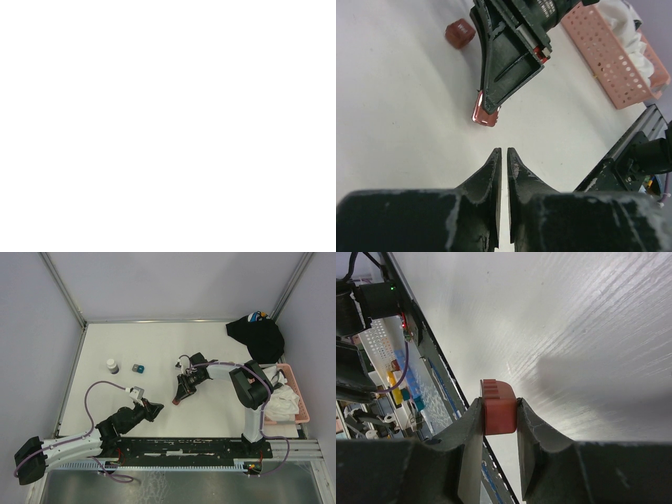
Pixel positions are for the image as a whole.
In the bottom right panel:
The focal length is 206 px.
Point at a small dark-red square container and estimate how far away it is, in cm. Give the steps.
Location: (499, 409)
Edge pixels: (484, 407), (517, 405)
Size in the image = sqrt((517 - 484)^2 + (407 - 405)^2) = 33 px
Actual size: about 2.1 cm
Depth = focal length * actual size / size in the image = 206 * 2.1 / 33 = 13.1 cm
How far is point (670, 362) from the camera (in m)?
0.080
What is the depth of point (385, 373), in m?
0.729
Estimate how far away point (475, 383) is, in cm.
25.8
